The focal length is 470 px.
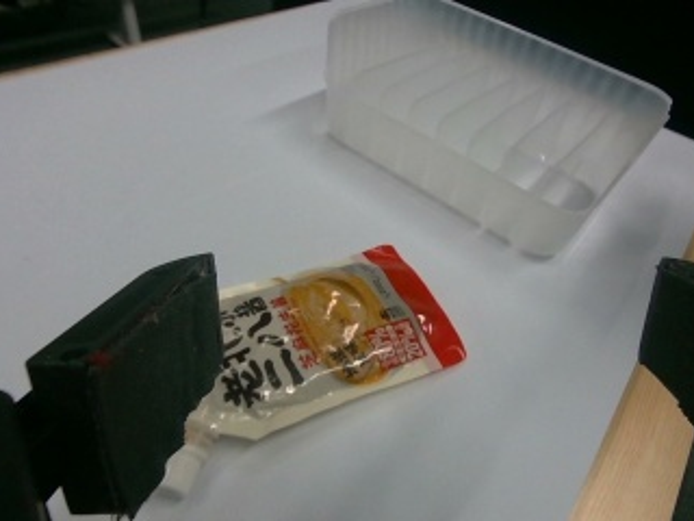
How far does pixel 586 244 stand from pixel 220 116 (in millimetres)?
307

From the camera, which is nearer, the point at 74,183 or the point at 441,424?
the point at 441,424

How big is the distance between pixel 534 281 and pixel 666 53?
705 mm

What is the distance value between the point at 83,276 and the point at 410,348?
0.603 feet

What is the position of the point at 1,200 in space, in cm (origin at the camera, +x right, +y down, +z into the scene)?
(-21.0, -3.6, 30.3)

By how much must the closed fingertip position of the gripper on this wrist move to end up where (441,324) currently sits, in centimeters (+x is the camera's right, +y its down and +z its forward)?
(3.3, 3.0, 15.0)

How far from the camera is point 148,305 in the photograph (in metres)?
0.07

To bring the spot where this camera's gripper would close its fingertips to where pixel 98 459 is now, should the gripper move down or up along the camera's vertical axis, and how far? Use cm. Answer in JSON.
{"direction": "down", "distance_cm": 1.9}

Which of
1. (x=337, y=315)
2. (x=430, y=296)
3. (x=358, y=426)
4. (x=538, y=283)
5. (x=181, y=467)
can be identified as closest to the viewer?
(x=181, y=467)

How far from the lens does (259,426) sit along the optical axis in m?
0.21

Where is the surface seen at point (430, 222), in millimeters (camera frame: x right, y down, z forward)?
(60, -27, 332)

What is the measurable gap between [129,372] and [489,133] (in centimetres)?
31.2

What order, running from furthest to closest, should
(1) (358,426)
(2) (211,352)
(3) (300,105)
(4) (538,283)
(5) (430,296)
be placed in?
(3) (300,105) > (4) (538,283) > (5) (430,296) > (1) (358,426) > (2) (211,352)

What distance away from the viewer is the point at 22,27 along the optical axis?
6.008 feet

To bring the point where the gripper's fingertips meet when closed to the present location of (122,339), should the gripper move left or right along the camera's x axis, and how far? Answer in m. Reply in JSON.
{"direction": "left", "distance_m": 0.050}

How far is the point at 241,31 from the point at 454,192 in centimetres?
33.0

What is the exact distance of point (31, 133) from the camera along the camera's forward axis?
13.83 inches

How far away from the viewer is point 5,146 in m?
0.34

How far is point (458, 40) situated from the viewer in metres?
0.41

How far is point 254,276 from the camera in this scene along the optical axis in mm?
283

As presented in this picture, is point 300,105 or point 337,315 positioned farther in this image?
point 300,105

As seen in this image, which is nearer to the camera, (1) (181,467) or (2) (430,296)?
(1) (181,467)

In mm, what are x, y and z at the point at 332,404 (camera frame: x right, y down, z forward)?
(-6, 69, 226)

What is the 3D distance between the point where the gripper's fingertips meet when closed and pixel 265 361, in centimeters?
13.1

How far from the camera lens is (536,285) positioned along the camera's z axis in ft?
0.99

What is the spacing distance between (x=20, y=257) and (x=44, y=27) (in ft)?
6.68

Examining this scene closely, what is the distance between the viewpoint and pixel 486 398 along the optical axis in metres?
0.24
